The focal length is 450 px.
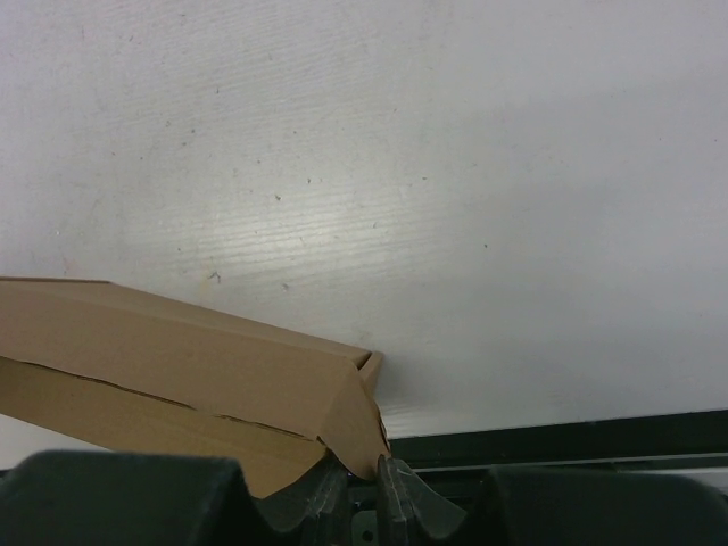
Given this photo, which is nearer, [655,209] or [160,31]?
[655,209]

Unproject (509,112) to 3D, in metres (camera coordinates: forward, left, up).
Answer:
(0.241, -0.080, 0.086)

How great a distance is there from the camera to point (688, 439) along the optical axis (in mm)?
226

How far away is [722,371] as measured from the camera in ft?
0.734

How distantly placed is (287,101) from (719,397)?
0.919 feet

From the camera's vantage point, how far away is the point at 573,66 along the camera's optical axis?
236 mm

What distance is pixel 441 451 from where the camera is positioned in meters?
0.245

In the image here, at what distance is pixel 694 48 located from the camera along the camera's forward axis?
22.7 centimetres

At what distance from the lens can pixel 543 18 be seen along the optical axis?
9.42 inches

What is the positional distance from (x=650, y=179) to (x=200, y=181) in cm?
25.0

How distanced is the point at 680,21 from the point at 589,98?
0.058 meters

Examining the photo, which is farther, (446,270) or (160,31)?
(160,31)

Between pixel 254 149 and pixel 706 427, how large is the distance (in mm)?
286

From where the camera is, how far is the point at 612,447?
0.232 m

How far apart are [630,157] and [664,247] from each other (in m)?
0.050

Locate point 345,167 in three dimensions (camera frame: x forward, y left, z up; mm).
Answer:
(255, 9, 59)

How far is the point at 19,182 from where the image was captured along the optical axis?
29.0cm

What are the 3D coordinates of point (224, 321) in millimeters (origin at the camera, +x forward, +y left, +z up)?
(252, 77, -28)

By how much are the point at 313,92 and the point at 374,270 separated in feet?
0.358

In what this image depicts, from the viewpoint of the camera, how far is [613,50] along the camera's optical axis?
233 millimetres
